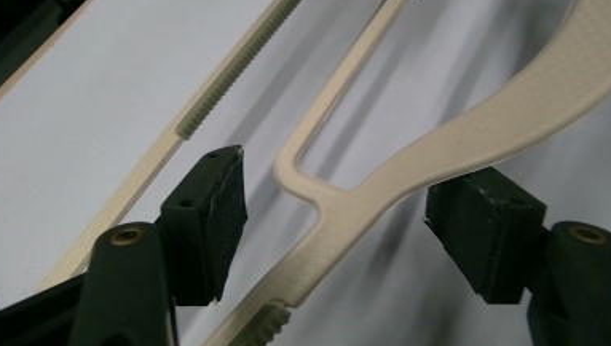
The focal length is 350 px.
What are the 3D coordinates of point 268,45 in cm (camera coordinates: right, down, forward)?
(-2.2, -7.6, 20.7)

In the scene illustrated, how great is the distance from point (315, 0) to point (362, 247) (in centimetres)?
15.8

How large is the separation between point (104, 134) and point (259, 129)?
0.122m

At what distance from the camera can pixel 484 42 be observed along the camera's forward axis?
149 millimetres

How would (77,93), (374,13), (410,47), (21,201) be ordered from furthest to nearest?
(77,93), (21,201), (374,13), (410,47)

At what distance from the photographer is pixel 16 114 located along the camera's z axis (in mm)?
300

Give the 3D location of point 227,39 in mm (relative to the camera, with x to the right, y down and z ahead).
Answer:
(-51, -88, 229)

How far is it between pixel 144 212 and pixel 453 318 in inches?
5.88

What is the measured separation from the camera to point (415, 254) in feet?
0.384

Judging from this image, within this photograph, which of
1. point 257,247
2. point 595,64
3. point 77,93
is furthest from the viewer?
point 77,93

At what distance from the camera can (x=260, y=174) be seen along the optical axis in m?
0.161

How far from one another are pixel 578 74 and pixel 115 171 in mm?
217

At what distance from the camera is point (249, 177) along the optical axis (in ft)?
0.533

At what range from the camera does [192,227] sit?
7.7 centimetres

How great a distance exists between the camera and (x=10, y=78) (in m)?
0.401

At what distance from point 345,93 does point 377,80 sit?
16 millimetres

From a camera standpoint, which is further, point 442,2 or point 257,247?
point 442,2

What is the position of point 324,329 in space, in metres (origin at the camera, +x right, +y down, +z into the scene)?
(0.007, 0.053, 0.117)

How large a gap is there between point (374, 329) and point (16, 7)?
1809mm

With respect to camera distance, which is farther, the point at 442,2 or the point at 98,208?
the point at 98,208

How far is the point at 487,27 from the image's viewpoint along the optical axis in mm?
152

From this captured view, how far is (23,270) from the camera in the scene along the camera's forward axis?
194mm
